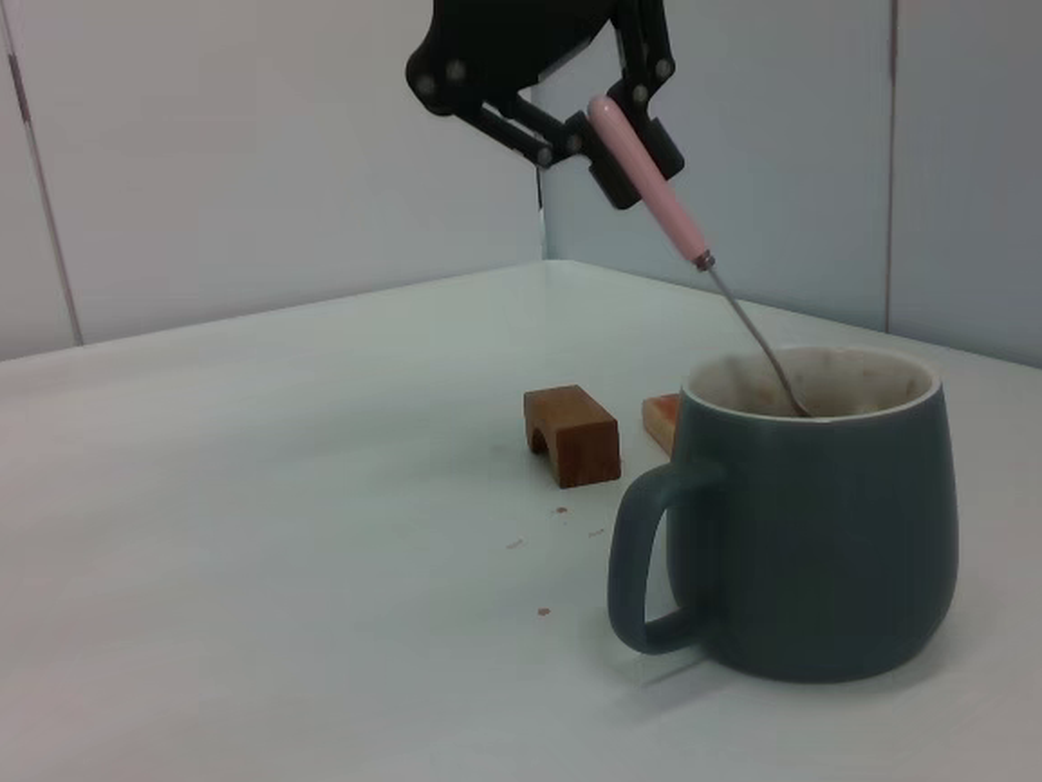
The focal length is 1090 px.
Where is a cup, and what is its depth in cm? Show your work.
Location: (811, 528)
Edge pixels: (618, 515), (956, 515)
Size in pixels = 956 − 618 = 338 px
Physical size ≈ 10.5 cm
Depth = focal length × physical size / size in pixels = 1090 × 10.5 / 338 = 33.9 cm
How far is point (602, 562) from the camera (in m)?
0.432
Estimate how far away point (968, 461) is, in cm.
50.4
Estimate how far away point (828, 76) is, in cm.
69.7
